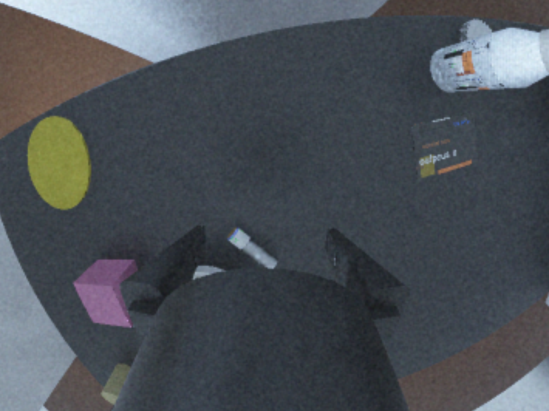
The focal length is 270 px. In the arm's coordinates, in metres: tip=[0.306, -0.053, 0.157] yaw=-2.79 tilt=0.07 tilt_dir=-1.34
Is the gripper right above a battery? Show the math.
Battery: pixel (252, 247)
Spot straight below the gripper: (265, 186)
Error right in the image ≈ -0.011 m
Error up in the image ≈ -0.053 m
Image right, in the arm's axes = (cos(yaw), sin(yaw)) = (cos(-2.79), sin(-2.79)) = (-0.939, -0.344)
Image up, in the arm's axes = (-sin(yaw), cos(yaw)) = (0.344, -0.939)
Move = error right × image right + error up × image up = -0.011 × (-0.939, -0.344) + (-0.053) × (0.344, -0.939) = (-0.008, 0.054) m
Target = tip + move = (0.306, -0.053) + (-0.008, 0.054) = (0.298, 0.001) m
Length of the move = √((-0.008)² + 0.054²) = 0.055 m
Lined up (within 0.02 m)? 0.055 ≥ 0.02, so no
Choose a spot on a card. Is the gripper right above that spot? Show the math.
Card: pixel (444, 144)
Spot straight below the gripper: (265, 186)
Error right in the image ≈ 0.178 m
Error up in the image ≈ 0.043 m
Image right, in the arm's axes = (cos(yaw), sin(yaw)) = (cos(-2.79), sin(-2.79)) = (-0.939, -0.344)
Image up, in the arm's axes = (-sin(yaw), cos(yaw)) = (0.344, -0.939)
Move = error right × image right + error up × image up = 0.178 × (-0.939, -0.344) + 0.043 × (0.344, -0.939) = (-0.152, -0.102) m
Target = tip + move = (0.306, -0.053) + (-0.152, -0.102) = (0.154, -0.155) m
Length of the move = √((-0.152)² + (-0.102)²) = 0.183 m
Lined up (within 0.02 m)? 0.183 ≥ 0.02, so no
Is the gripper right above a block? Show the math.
Block: pixel (105, 291)
Spot straight below the gripper: (265, 186)
Error right in the image ≈ -0.147 m
Error up in the image ≈ -0.092 m
Image right, in the arm's axes = (cos(yaw), sin(yaw)) = (cos(-2.79), sin(-2.79)) = (-0.939, -0.344)
Image up, in the arm's axes = (-sin(yaw), cos(yaw)) = (0.344, -0.939)
Move = error right × image right + error up × image up = -0.147 × (-0.939, -0.344) + (-0.092) × (0.344, -0.939) = (0.106, 0.137) m
Target = tip + move = (0.306, -0.053) + (0.106, 0.137) = (0.412, 0.084) m
Length of the move = √(0.106² + 0.137²) = 0.173 m
Lined up (within 0.02 m)? 0.173 ≥ 0.02, so no
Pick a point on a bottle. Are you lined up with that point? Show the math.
Bottle: pixel (503, 61)
Spot straight below the gripper: (265, 186)
Error right in the image ≈ 0.158 m
Error up in the image ≈ 0.111 m
Image right, in the arm's axes = (cos(yaw), sin(yaw)) = (cos(-2.79), sin(-2.79)) = (-0.939, -0.344)
Image up, in the arm's axes = (-sin(yaw), cos(yaw)) = (0.344, -0.939)
Move = error right × image right + error up × image up = 0.158 × (-0.939, -0.344) + 0.111 × (0.344, -0.939) = (-0.110, -0.159) m
Target = tip + move = (0.306, -0.053) + (-0.110, -0.159) = (0.196, -0.212) m
Length of the move = √((-0.110)² + (-0.159)²) = 0.193 m
Lined up (within 0.02 m)? 0.193 ≥ 0.02, so no
